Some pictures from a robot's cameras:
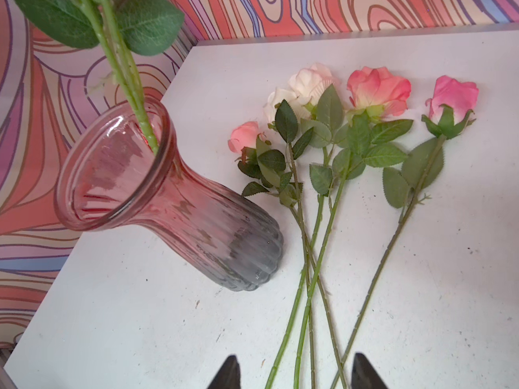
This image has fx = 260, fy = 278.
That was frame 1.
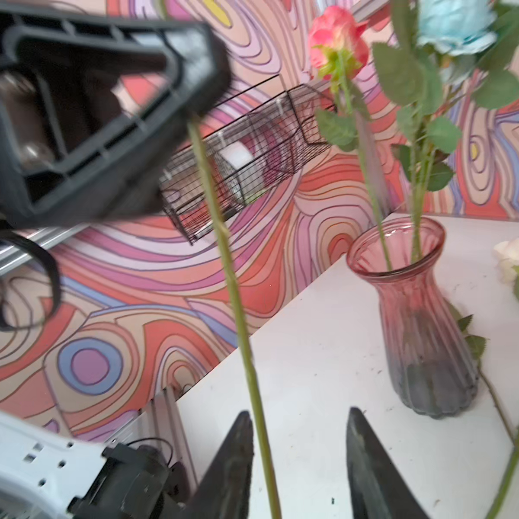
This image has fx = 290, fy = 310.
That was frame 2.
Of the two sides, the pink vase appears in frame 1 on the left.
